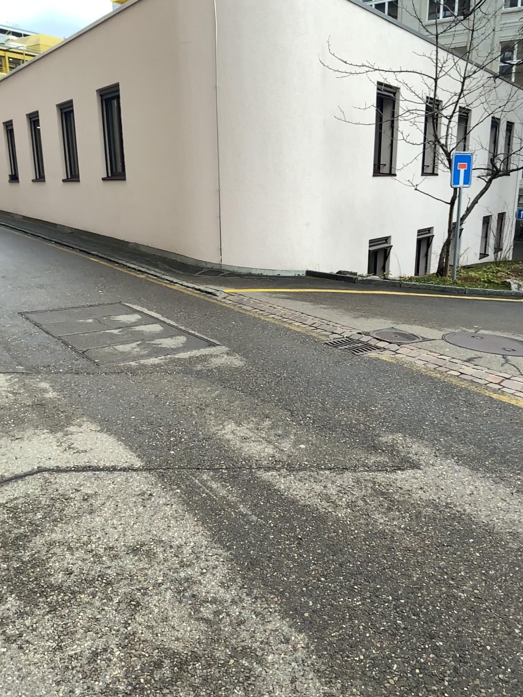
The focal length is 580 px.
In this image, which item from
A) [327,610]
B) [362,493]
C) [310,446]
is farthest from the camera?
[310,446]

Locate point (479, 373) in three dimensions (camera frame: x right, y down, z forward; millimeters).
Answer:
(1875, 276, 4965)

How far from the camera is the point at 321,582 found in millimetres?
2279

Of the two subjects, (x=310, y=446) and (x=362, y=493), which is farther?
(x=310, y=446)

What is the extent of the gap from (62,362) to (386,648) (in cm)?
360

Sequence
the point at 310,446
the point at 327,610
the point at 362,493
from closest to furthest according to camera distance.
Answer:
1. the point at 327,610
2. the point at 362,493
3. the point at 310,446

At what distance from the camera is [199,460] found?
3240mm

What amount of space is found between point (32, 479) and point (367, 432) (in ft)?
6.49

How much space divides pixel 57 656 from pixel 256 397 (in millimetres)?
2444

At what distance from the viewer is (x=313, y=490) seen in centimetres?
297

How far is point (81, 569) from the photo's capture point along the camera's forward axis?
231cm

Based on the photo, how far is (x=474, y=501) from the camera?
2.91 m

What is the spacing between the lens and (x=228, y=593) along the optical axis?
2.20 meters

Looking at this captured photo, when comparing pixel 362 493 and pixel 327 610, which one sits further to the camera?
pixel 362 493

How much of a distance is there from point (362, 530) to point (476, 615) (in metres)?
0.61

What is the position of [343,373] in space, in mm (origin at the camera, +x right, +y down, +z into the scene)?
(692, 269, 4844)

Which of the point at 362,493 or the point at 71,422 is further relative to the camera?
the point at 71,422

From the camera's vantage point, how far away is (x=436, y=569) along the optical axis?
7.84 feet

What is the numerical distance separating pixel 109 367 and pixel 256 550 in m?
2.63

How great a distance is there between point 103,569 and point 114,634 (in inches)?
14.1

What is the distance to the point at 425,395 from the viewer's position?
4.39 m

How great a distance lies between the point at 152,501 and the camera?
2.81m

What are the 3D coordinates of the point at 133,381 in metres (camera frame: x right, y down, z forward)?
(-0.97, 0.31, 4.41)
